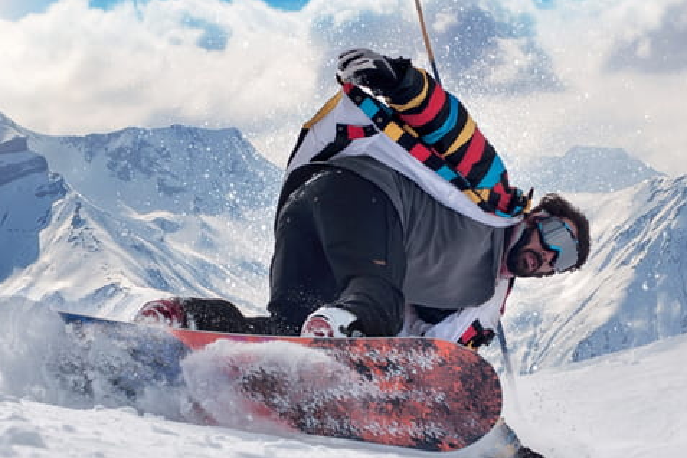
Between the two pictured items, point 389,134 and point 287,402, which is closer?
point 287,402

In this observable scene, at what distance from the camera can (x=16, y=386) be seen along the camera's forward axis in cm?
404

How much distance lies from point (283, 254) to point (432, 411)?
165cm

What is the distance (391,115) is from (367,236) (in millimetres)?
912

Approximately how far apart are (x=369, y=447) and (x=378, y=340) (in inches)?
20.4

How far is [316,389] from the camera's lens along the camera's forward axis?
3.78 meters

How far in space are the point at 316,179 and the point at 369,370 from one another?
1675 millimetres

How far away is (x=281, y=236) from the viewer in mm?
5212

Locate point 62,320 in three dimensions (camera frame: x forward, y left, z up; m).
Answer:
(4.32, 1.34, -0.44)

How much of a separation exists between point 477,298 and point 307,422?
2.20m

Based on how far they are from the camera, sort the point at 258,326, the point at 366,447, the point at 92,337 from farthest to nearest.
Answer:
1. the point at 258,326
2. the point at 92,337
3. the point at 366,447

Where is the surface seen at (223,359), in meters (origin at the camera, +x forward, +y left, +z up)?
(3.92, 0.52, -0.57)

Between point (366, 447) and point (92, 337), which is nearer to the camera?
point (366, 447)

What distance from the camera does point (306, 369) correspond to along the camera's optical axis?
379 centimetres

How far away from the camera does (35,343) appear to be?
4219 millimetres

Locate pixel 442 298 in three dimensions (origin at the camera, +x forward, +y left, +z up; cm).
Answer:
(560, -62, -44)

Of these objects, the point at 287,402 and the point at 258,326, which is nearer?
the point at 287,402

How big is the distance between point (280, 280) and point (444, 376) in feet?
5.06

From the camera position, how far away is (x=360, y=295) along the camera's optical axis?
4.36 m

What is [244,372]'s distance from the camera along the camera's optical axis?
3.86 m

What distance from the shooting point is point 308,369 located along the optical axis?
3793 millimetres

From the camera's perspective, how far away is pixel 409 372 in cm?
382

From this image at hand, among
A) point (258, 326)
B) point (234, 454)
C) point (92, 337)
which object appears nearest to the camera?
point (234, 454)
